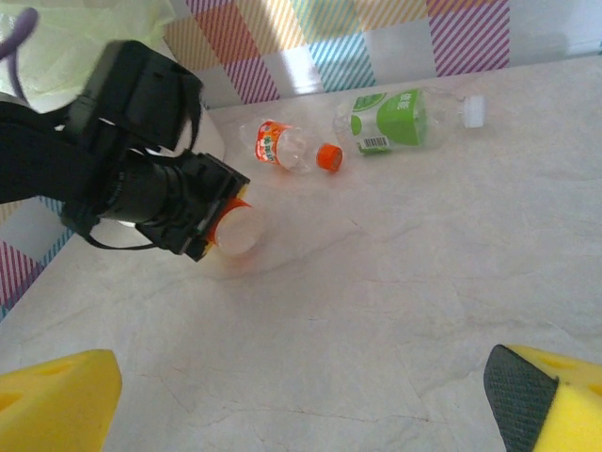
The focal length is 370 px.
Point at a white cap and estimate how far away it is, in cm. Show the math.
Position in the image: (473, 112)
Edge pixels: (474, 96), (474, 127)
Size in pixels = 127 − 96 = 31 px
Actual size ≈ 3.1 cm
Distance from the camera = focal length × actual size / size in pixels = 370 × 3.1 / 31 = 37.0 cm
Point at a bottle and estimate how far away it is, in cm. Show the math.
Position in the image: (412, 118)
Edge pixels: (334, 127), (485, 112)
Size in pixels = √((485 − 334)² + (127 − 112)²) = 152 px
Actual size ≈ 16.1 cm
Distance from the camera = focal length × actual size / size in pixels = 370 × 16.1 / 152 = 39.2 cm
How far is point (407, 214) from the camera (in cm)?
37.7
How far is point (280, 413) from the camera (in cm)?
30.3
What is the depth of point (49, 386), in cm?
7.1
